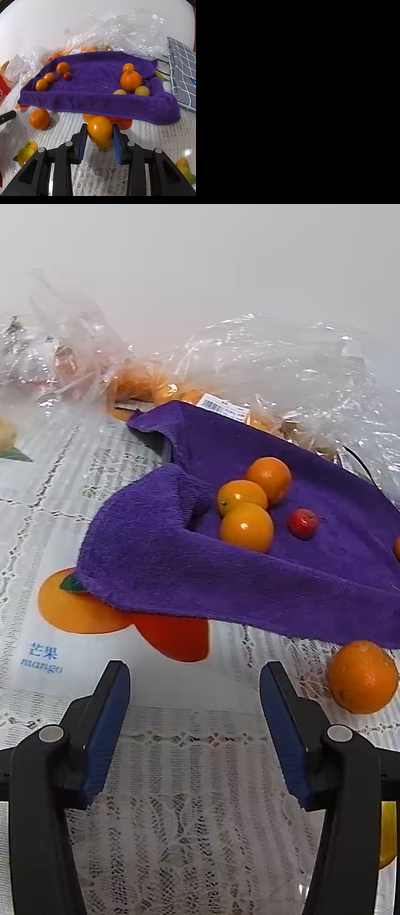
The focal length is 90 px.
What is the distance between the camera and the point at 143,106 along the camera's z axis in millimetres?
121

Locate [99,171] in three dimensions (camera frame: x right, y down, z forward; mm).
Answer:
(1, 93, 90)

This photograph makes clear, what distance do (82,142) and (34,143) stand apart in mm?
116

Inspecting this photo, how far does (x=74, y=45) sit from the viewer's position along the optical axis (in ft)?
1.236

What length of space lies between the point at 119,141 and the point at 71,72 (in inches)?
9.74

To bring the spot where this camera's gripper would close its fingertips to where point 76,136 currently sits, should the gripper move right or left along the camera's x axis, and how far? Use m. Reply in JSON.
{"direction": "left", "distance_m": 0.027}

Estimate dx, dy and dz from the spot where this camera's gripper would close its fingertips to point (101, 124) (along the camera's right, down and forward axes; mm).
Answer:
(1, -12, -24)

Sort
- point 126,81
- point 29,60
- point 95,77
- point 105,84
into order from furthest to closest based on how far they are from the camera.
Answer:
point 29,60, point 95,77, point 105,84, point 126,81

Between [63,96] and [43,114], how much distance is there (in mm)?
49

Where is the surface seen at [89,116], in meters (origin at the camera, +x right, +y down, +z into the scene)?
(-0.015, 0.031, 0.155)

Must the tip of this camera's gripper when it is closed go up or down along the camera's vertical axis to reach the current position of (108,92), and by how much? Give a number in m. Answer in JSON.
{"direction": "up", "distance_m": 0.055}

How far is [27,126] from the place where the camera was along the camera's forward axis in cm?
15.5

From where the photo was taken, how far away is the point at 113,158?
101mm

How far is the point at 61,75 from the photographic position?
0.260 m

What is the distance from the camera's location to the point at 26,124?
0.158 m

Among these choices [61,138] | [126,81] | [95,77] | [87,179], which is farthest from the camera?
[95,77]

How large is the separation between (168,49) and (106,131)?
34.6 centimetres

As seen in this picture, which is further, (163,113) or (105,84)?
(105,84)

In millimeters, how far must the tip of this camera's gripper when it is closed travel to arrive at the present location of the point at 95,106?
35

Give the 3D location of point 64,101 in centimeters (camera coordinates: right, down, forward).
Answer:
(-5.9, 0.5, 15.4)

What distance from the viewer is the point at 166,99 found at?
0.351ft

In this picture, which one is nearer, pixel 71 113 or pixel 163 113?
pixel 163 113

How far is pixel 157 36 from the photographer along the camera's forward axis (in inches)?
7.61

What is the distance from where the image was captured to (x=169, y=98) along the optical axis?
0.349 ft

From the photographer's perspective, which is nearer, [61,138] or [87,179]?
[87,179]

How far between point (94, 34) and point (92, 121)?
1.277 feet

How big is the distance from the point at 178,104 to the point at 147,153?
115 millimetres
